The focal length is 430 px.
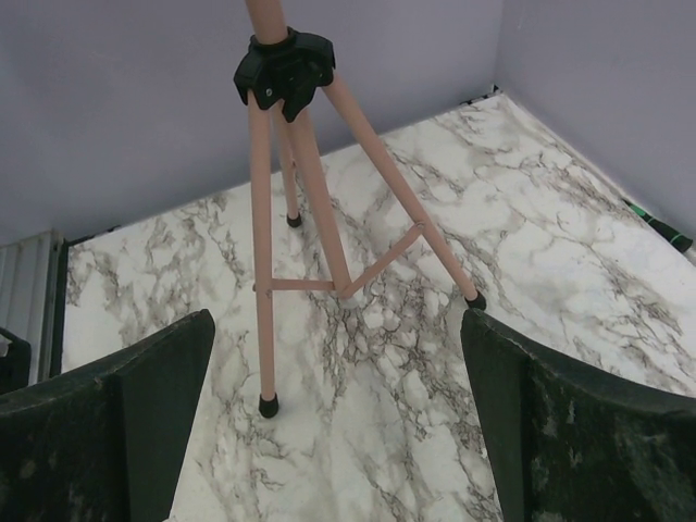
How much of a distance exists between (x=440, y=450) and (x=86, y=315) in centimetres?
45.4

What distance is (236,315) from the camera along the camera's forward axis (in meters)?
0.504

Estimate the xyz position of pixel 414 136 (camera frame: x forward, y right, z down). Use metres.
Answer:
(0.649, 0.097, -0.194)

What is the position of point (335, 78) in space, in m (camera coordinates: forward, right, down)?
(0.271, -0.010, -0.118)

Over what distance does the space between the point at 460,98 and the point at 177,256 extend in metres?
0.519

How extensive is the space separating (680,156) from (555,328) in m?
0.235

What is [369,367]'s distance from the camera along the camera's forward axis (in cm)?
44.4

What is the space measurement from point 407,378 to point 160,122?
458 mm

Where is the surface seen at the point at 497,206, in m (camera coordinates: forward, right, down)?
(0.546, 0.188, -0.075)

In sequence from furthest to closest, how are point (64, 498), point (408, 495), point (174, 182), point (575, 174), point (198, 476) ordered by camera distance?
point (174, 182), point (575, 174), point (198, 476), point (408, 495), point (64, 498)

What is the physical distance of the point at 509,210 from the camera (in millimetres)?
540

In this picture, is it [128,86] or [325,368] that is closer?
[325,368]

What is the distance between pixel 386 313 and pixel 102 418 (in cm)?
40.4

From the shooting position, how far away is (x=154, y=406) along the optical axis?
0.352 ft

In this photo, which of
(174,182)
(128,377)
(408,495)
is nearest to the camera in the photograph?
(128,377)

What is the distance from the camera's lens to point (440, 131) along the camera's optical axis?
647 millimetres

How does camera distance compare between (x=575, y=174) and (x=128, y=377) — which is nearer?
(x=128, y=377)

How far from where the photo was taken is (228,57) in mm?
538

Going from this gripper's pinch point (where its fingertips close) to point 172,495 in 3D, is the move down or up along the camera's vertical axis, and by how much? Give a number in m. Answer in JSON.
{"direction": "down", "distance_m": 0.045}

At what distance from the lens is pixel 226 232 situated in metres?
0.586

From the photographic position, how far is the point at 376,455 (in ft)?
1.289

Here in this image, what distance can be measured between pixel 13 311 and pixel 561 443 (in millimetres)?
679

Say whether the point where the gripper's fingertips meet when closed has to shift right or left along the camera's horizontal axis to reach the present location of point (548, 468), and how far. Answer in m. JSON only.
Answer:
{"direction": "right", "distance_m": 0.045}

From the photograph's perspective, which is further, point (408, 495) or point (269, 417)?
point (269, 417)

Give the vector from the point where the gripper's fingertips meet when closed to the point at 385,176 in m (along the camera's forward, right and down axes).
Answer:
(0.175, 0.032, -0.086)

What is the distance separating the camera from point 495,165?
0.589 m

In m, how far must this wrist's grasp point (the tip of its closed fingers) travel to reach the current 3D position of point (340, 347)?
0.320
